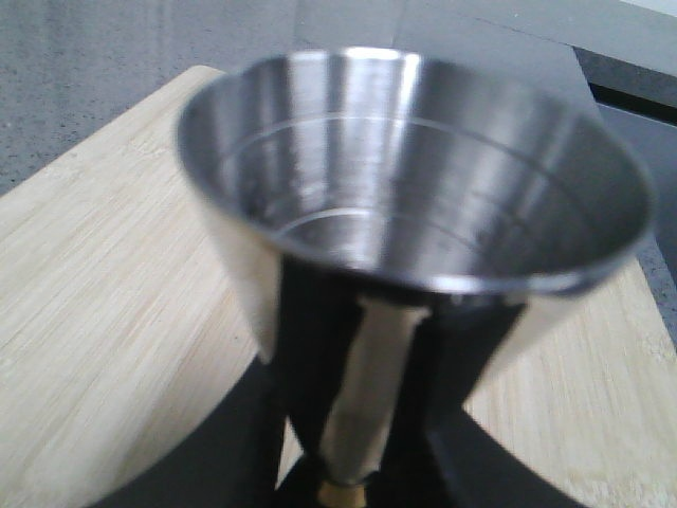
Prompt: Do you think the surface at (287, 134) or the surface at (617, 359) is closer to the camera?
Response: surface at (287, 134)

Prompt: Do you think the surface at (417, 409) or the surface at (141, 339) is closer to the camera?
Response: surface at (417, 409)

Prompt: Do you think the surface at (75, 384) or the surface at (341, 168) is closer to the camera?
Response: surface at (341, 168)

Prompt: Can you tell how far the surface at (264, 228) is from the camera in cm?
Response: 10.0

